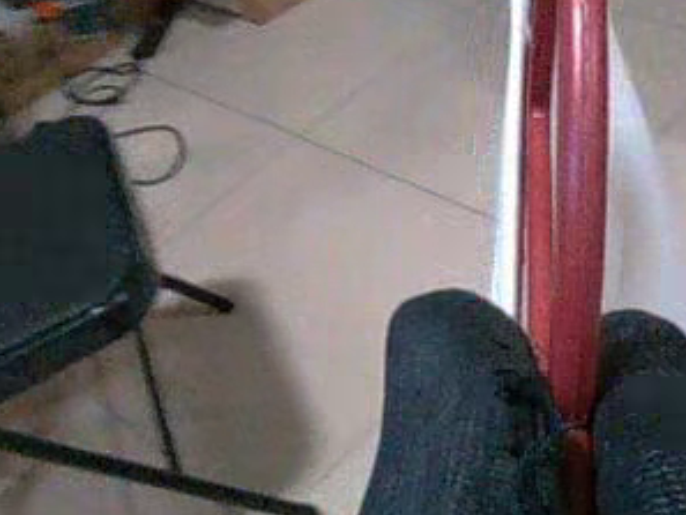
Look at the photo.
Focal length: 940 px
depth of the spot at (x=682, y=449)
I'd say 6.5 cm.
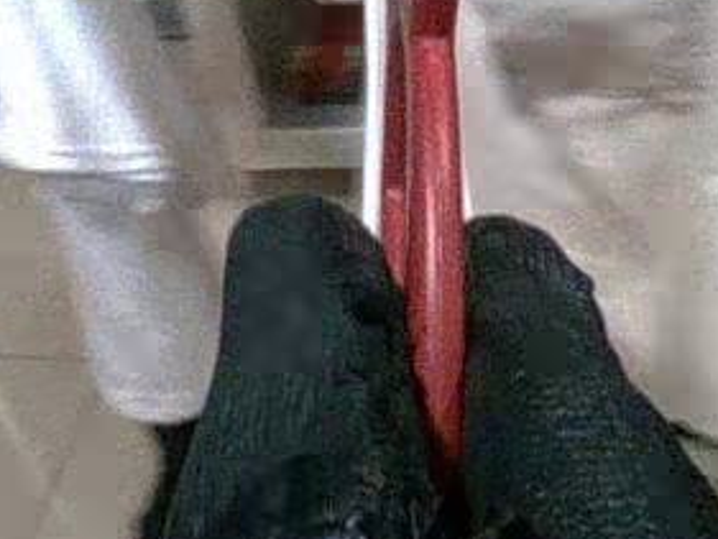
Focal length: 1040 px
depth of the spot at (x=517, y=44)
I'd say 52.5 cm.
